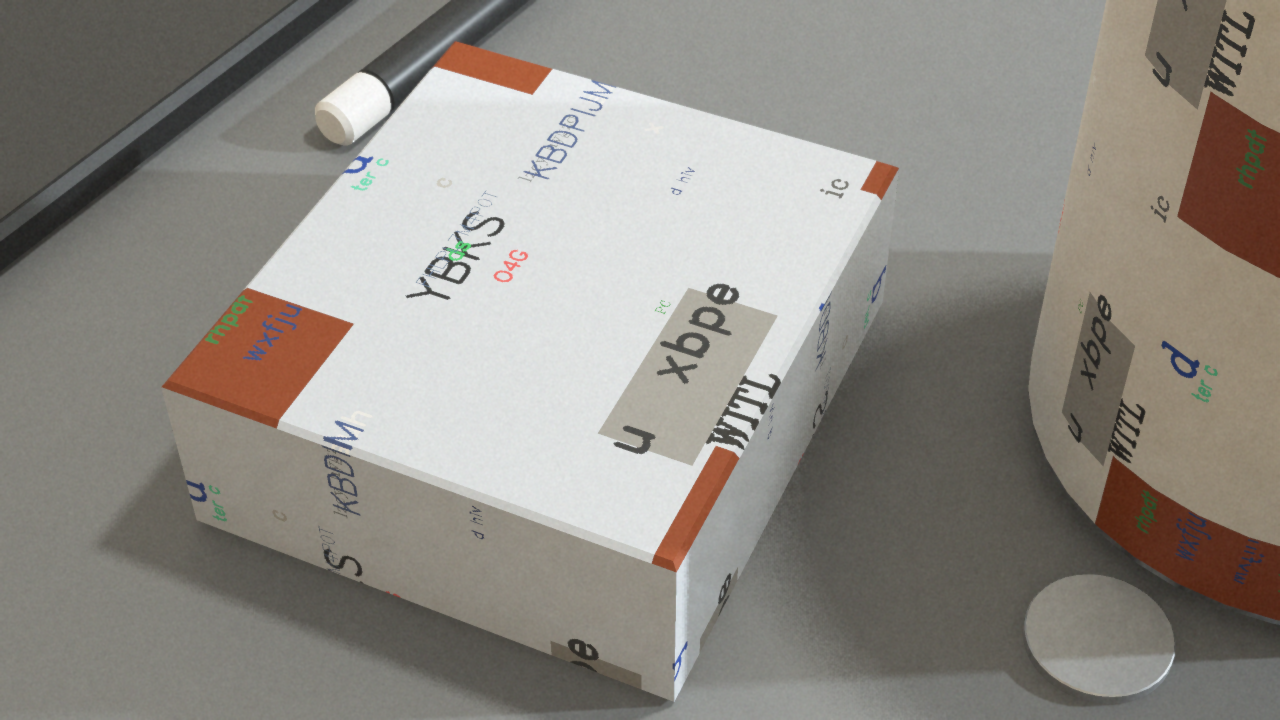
Relative to the camera, the coin located at <1099, 639> sits at a depth of 24.8 centimeters.
The distance separating the box located at <542, 360> and the coin located at <1099, 639> is roughly 8.0 centimeters.
As the crow flies, the spot at pixel <714, 184> to the spot at pixel <893, 279> is 4.1 centimeters.
